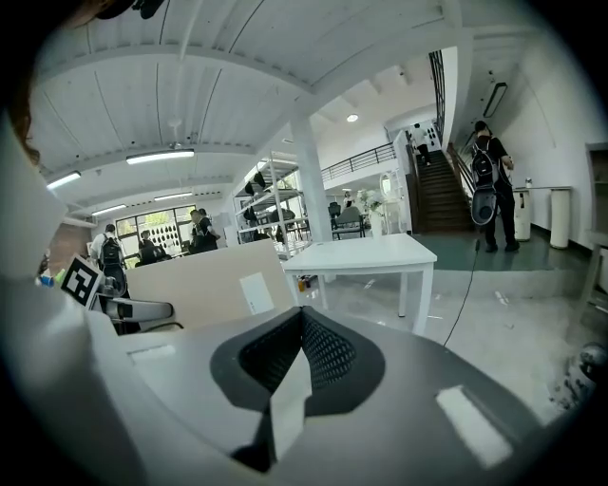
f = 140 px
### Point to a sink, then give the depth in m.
There isn't a sink in this view.

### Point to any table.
366,255

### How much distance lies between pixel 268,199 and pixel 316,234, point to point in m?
Estimated: 0.96m.

